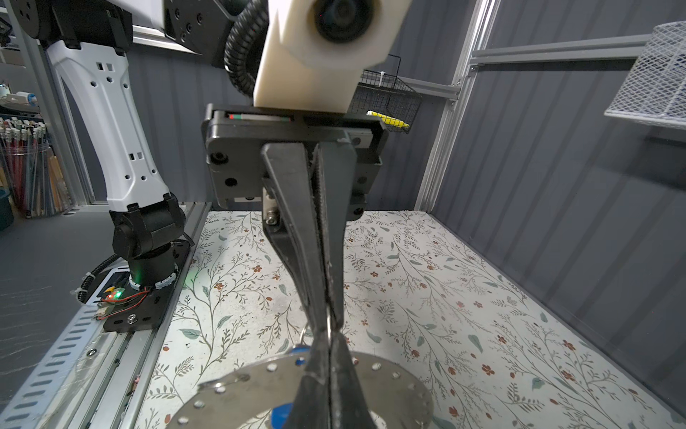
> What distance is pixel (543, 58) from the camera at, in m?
about 0.524m
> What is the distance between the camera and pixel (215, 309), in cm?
about 39.6cm
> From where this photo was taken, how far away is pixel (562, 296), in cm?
about 51.1cm
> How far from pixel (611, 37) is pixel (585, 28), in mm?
about 73mm
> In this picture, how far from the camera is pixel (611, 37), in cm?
about 42.5cm
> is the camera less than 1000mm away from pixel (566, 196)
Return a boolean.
true
